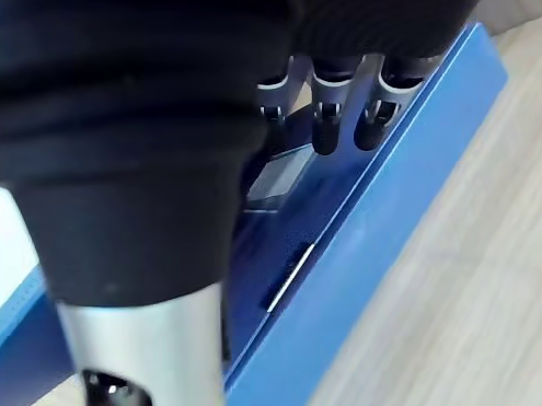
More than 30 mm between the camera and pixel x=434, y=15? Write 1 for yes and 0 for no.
1
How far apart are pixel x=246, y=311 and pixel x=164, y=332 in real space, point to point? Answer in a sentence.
The real-world distance between pixel x=246, y=311 and pixel x=164, y=332 is approximately 109 mm.
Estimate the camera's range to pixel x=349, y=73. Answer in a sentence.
The photo places pixel x=349, y=73 at a depth of 138 mm.
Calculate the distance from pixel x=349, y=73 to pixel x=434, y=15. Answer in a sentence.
From pixel x=349, y=73 to pixel x=434, y=15 it is 69 mm.
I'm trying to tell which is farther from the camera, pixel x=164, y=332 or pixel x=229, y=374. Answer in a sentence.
Between pixel x=164, y=332 and pixel x=229, y=374, the object deeper in the scene is pixel x=229, y=374.
